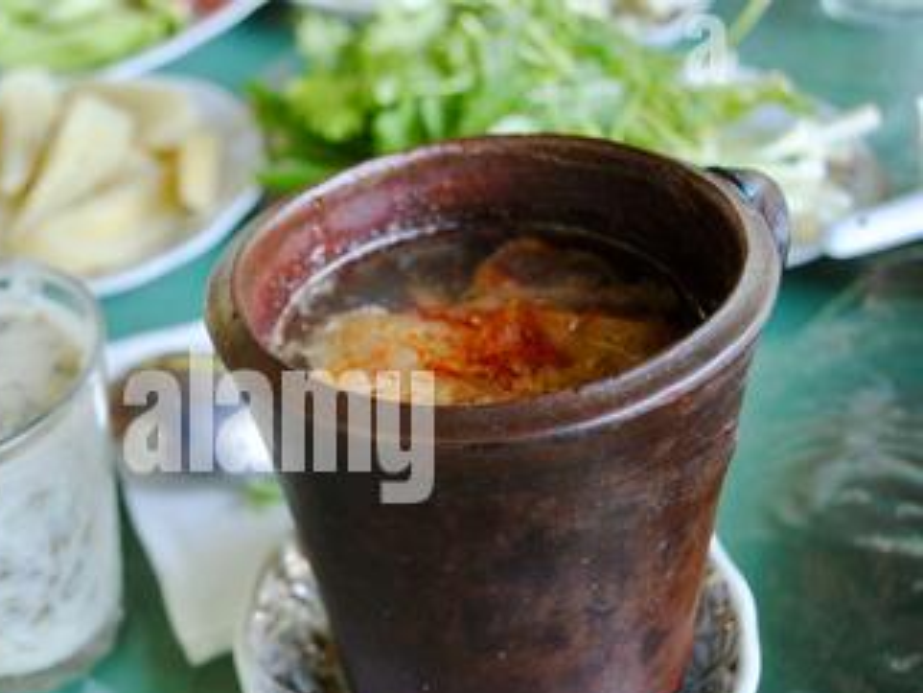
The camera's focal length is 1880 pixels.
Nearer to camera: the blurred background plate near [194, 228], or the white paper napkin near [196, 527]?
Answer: The white paper napkin sits closer.
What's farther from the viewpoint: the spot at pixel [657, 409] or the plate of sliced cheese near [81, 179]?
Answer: The plate of sliced cheese near [81, 179] lies farther out.
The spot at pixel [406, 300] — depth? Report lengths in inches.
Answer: Its depth is about 16.9 inches.
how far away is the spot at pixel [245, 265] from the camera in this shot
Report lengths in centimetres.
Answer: It's 40.9 centimetres away.
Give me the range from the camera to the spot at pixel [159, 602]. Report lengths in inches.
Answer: Its depth is about 20.3 inches.
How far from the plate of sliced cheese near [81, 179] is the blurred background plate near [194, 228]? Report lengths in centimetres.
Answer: 4.6 centimetres
